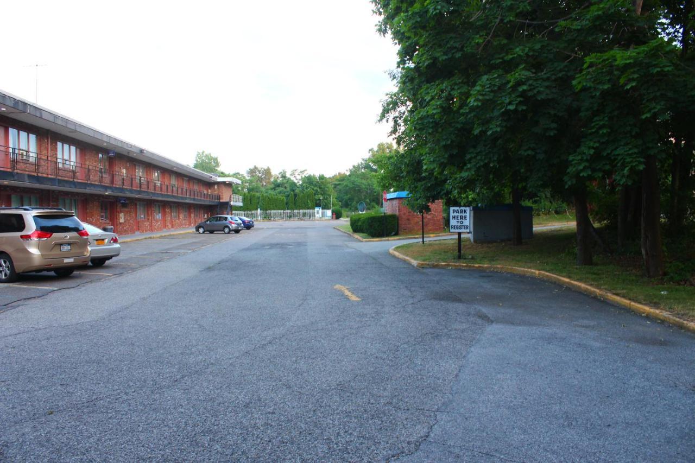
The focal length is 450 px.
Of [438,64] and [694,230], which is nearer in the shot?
[438,64]

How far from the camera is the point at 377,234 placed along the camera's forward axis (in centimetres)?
2978

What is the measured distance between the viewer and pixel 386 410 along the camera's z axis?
377cm

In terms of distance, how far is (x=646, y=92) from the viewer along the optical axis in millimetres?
8086

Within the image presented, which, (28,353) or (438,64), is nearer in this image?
(28,353)

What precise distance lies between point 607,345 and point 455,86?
6866 mm

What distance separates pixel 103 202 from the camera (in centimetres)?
3266

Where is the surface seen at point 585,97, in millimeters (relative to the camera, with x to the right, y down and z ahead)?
(4918, -2766, 9367)

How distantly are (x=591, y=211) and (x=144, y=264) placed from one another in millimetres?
16918

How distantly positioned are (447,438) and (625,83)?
7.65 meters

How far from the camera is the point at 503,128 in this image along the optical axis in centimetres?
970

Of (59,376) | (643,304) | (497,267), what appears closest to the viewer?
(59,376)

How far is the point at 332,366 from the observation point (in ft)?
15.9

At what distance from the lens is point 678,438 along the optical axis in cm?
333

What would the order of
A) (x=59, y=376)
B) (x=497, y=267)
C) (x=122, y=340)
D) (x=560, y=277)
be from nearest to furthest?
(x=59, y=376) < (x=122, y=340) < (x=560, y=277) < (x=497, y=267)

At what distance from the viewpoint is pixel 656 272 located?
33.6ft

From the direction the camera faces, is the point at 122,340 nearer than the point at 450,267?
Yes

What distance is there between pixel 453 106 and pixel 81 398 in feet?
32.8

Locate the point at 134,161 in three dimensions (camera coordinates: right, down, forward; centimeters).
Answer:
(-1721, -566, 3653)

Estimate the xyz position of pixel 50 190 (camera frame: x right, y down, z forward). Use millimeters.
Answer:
(-17074, -2339, 25984)

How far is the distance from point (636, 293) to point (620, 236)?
597 centimetres

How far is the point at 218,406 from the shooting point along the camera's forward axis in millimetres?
3842

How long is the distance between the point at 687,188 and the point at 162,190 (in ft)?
127
